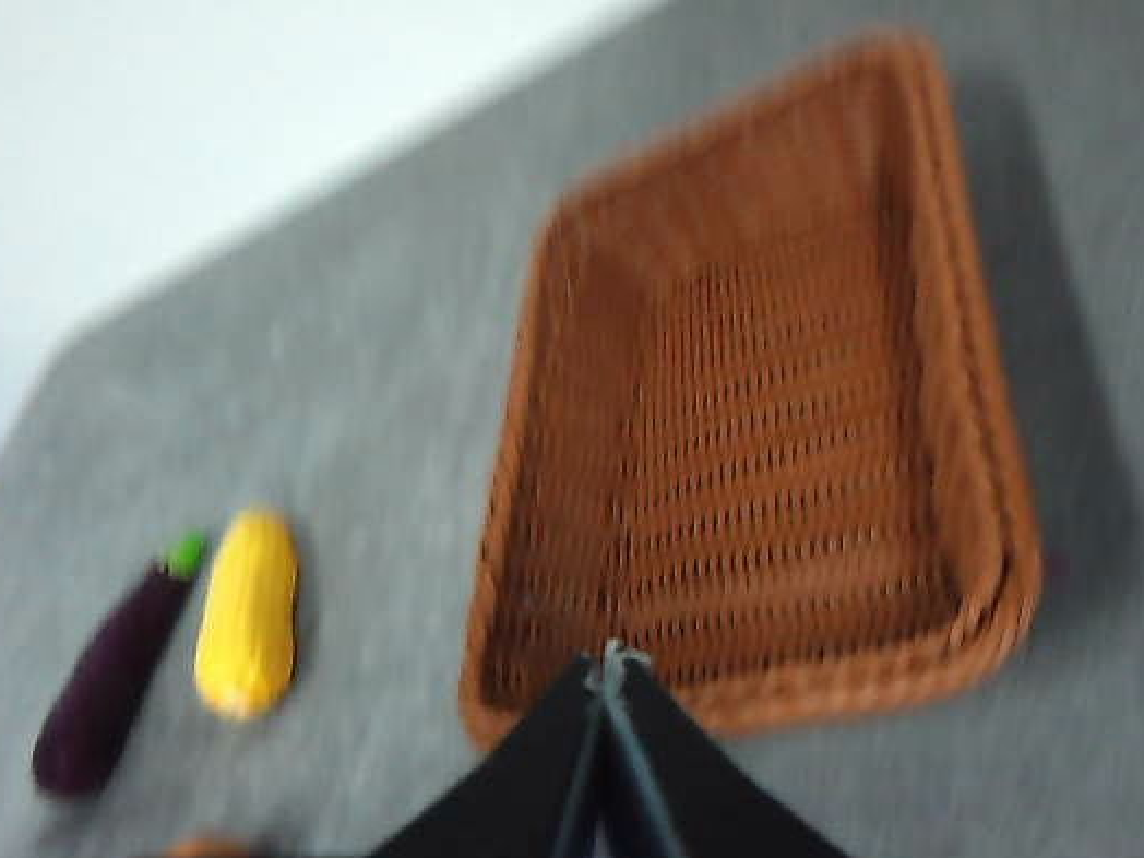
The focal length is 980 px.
1. How long does the long dark purple eggplant measure from end to end? Report lengths in centimetres.
About 14.5 centimeters.
2. Please determine how far apart the long dark purple eggplant at (90, 719) and the brown wicker basket at (760, 477) are. Report lengths in centimetres.
About 40.5 centimeters.
3. How far from the camera would you say the long dark purple eggplant is? Report lengths in centimetres.
About 54.3 centimeters.
4. How much jaw opening does the long dark purple eggplant require? Report lengths in centimetres.
About 3.8 centimeters.
